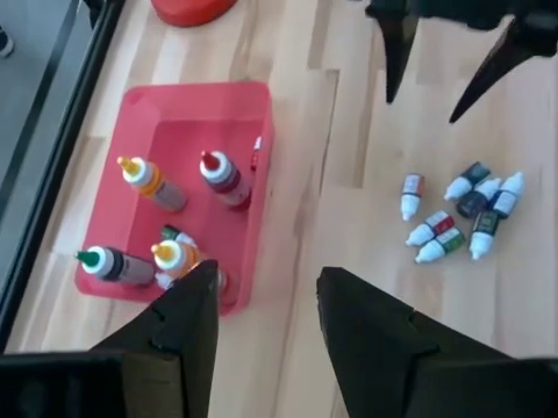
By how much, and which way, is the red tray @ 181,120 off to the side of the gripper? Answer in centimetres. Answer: 8.7 left
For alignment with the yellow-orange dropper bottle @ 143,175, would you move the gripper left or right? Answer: left
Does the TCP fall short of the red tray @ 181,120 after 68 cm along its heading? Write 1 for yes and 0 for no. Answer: 0
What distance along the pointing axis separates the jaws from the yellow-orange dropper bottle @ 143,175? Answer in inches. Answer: 10.8
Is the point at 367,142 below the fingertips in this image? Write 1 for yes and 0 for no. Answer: 0
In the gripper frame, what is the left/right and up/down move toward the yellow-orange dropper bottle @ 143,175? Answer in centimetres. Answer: 10.7 left, then 4.0 down
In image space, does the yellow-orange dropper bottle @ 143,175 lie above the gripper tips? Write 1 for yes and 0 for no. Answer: 1
